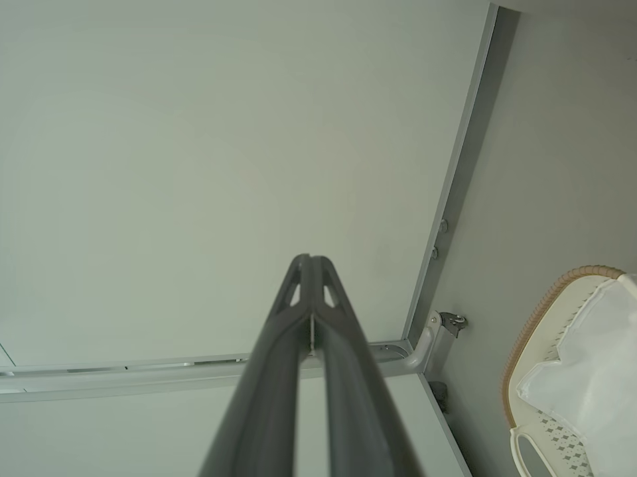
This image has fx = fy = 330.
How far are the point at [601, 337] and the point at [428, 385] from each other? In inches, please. 21.2 inches
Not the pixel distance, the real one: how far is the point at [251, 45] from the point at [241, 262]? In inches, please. 18.6 inches
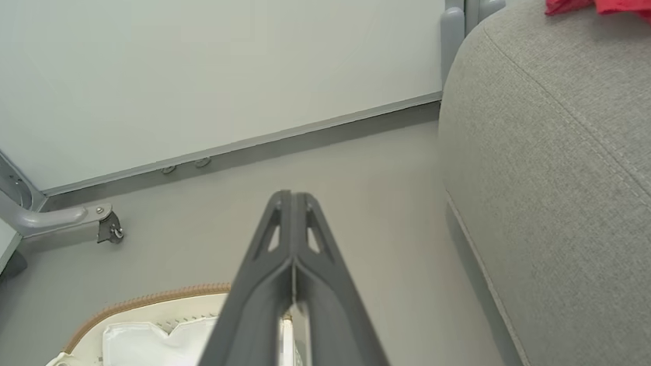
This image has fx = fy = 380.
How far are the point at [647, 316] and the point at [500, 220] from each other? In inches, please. 5.7 inches
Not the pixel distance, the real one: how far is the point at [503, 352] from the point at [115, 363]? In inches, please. 19.3 inches
